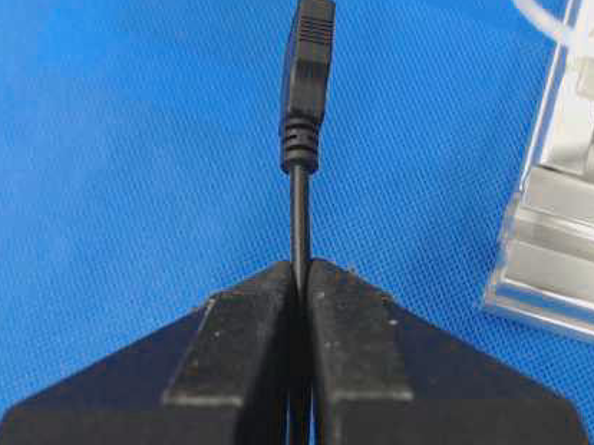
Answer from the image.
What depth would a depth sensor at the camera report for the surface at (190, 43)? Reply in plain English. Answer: Close to 25.7 cm.
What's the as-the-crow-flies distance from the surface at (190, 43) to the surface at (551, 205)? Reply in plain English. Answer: Around 10.8 cm.
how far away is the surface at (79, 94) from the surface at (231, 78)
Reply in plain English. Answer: The distance is about 4.1 cm.
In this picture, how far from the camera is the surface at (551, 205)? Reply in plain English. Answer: 21.1 cm, roughly.
